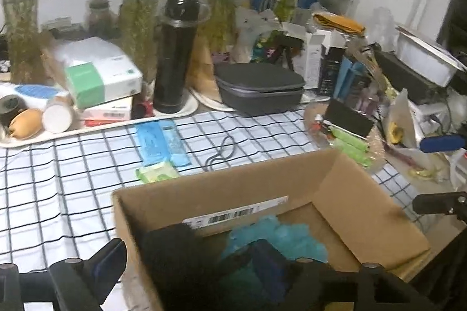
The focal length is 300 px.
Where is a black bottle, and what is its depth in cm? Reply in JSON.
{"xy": [178, 55], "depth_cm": 54.3}
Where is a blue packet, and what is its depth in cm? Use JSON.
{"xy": [158, 145], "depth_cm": 52.7}
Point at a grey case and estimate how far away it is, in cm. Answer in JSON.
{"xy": [258, 87], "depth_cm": 60.5}
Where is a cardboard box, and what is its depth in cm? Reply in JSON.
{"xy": [348, 189], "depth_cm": 31.9}
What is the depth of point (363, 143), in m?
0.594
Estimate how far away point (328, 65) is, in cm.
73.2
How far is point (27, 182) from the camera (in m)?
0.431
